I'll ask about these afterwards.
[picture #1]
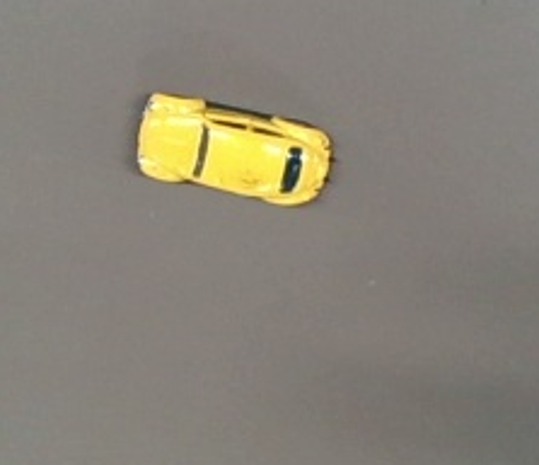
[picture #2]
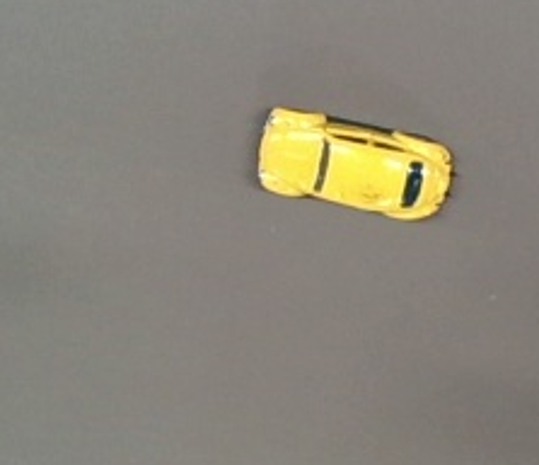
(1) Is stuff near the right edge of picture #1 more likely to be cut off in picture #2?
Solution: yes
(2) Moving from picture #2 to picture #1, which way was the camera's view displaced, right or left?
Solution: right
